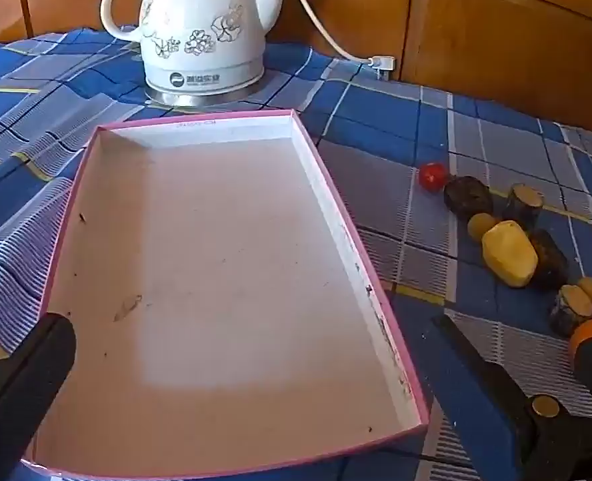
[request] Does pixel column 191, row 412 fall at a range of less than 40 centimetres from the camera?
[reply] Yep
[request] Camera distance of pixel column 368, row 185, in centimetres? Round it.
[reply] 34 centimetres
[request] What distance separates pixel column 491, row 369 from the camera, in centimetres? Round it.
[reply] 8 centimetres
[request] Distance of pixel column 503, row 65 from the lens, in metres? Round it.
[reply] 0.49 metres
